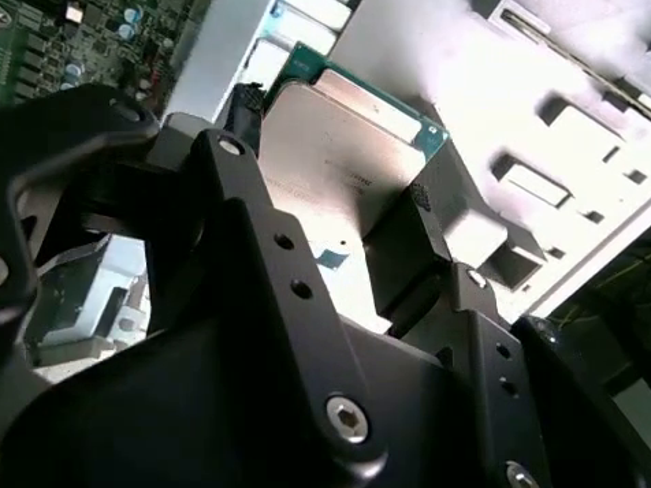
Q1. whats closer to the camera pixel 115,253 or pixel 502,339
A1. Pixel 502,339

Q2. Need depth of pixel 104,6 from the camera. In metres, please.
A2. 0.294 m

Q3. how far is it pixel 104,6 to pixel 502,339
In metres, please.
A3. 0.285 m

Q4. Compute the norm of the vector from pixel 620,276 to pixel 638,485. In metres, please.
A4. 1.648 m

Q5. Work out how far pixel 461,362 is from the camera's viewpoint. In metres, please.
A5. 0.100 m

